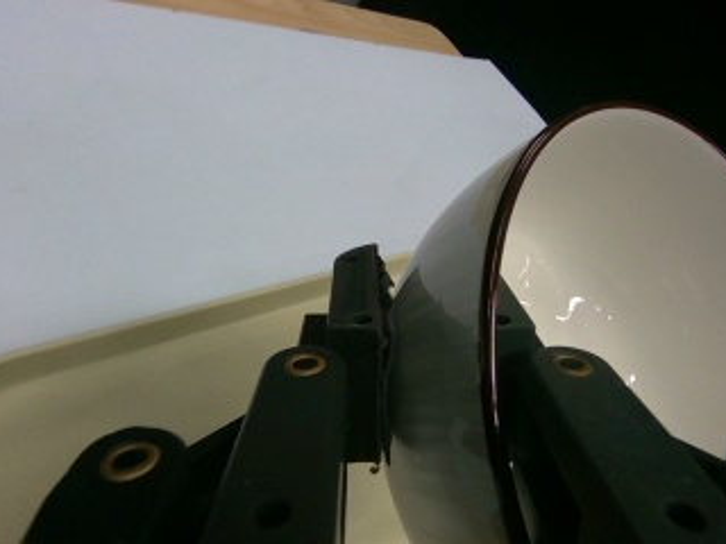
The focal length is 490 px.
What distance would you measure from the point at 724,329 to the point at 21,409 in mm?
243

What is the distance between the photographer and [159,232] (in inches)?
9.20

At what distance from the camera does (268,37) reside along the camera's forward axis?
0.392 metres

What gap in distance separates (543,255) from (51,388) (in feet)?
0.597

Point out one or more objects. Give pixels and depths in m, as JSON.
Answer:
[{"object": "bowl", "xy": [631, 295], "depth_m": 0.180}]

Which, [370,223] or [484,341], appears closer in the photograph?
[484,341]

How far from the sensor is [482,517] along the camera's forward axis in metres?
0.072

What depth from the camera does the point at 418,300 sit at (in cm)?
9.5

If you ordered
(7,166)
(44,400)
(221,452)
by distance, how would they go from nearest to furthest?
(221,452), (44,400), (7,166)

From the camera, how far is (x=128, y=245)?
222mm

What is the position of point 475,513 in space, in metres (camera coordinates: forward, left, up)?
(0.073, -0.017, -0.036)

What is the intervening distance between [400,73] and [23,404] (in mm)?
411

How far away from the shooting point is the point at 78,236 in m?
0.212

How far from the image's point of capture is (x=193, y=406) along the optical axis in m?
0.192

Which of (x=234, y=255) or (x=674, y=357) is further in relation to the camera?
(x=234, y=255)

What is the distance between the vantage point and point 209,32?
1.159ft

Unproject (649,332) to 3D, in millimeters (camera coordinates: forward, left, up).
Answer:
(179, -105, -22)

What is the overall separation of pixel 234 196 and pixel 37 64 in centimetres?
12.2
